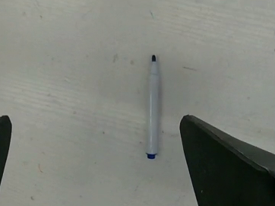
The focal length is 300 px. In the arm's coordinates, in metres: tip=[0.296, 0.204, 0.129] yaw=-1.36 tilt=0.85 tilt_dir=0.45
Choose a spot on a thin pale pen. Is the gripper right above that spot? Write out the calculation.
Thin pale pen: pixel (153, 105)
Going straight down, the gripper lands at: (131, 84)
Error right in the picture ≈ 0.020 m
Error up in the picture ≈ -0.018 m
Picture right, in the arm's axes = (cos(yaw), sin(yaw)) = (cos(-1.36), sin(-1.36)) = (0.209, -0.978)
Picture up, in the arm's axes = (-sin(yaw), cos(yaw)) = (0.978, 0.209)
Move = error right × picture right + error up × picture up = 0.020 × (0.209, -0.978) + (-0.018) × (0.978, 0.209) = (-0.013, -0.023) m
New position = tip + move = (0.296, 0.204) + (-0.013, -0.023) = (0.283, 0.181) m
Distance to move = √((-0.013)² + (-0.023)²) = 0.026 m
Lined up (within 0.02 m)? 0.026 ≥ 0.02, so no
